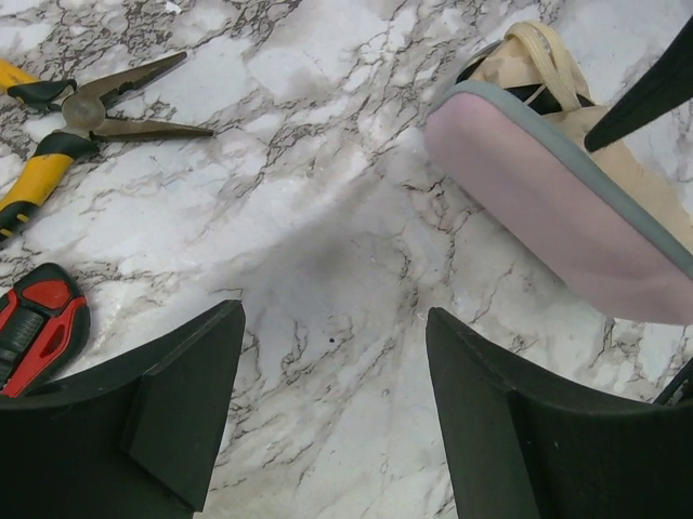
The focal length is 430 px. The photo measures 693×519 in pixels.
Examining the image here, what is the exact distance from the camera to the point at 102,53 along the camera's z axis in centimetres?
21.7

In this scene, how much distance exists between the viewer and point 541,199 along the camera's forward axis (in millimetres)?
208

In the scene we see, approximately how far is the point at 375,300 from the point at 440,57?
16.7 cm

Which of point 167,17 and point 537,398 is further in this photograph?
point 167,17

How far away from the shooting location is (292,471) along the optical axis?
0.236m

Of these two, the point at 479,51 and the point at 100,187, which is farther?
the point at 479,51

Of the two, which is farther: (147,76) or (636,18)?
(636,18)

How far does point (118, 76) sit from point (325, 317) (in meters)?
0.166

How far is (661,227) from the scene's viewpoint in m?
0.193

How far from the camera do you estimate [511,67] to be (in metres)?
0.236

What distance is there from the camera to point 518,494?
6.8cm

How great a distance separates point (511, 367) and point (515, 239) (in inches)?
8.69

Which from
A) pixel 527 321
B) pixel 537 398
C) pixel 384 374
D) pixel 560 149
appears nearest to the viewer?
pixel 537 398

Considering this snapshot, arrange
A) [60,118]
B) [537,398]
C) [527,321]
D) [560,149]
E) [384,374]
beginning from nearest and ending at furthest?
[537,398] → [560,149] → [60,118] → [384,374] → [527,321]

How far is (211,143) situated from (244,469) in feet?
0.587

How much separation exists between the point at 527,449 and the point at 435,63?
27.2 centimetres

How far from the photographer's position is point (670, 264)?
0.195m

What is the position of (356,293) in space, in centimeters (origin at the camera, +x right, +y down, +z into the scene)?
(0.4, 1.7, 25.3)

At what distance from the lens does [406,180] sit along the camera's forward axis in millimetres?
268

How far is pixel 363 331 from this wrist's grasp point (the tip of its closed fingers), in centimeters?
10.7

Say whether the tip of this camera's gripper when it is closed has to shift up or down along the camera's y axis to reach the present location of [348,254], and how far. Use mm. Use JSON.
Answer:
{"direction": "up", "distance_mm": 25}

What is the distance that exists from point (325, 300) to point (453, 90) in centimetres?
13.0

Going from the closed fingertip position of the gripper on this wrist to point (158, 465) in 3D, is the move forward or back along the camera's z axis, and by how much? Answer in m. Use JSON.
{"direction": "back", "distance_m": 0.064}

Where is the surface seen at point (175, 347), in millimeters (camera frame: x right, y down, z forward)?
(-41, 20, 99)

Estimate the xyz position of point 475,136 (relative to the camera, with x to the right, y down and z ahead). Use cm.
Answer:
(6.0, -6.0, 19.9)

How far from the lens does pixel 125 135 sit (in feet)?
0.695

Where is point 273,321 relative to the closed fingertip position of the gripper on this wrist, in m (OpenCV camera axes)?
(-0.036, 0.013, 0.088)
